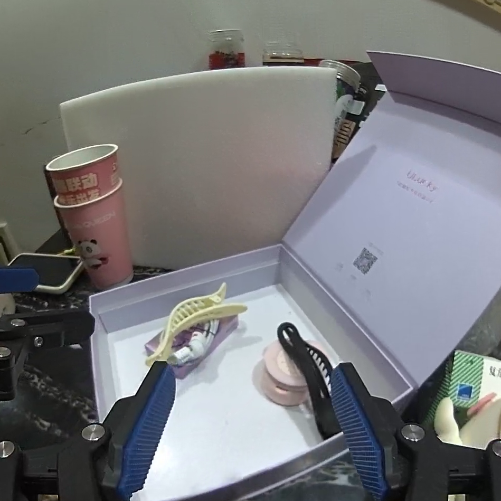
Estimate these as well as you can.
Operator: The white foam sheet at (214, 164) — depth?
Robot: I'd estimate 337 mm.
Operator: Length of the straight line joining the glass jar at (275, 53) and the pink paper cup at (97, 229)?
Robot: Best guess: 335 mm.
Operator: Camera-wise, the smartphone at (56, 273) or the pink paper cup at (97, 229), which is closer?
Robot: It's the pink paper cup.
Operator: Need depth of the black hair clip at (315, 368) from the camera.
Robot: 241 mm, roughly.
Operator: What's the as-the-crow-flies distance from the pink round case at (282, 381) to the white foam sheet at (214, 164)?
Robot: About 234 mm, straight-line.
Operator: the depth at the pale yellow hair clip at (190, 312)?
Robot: Maybe 303 mm.
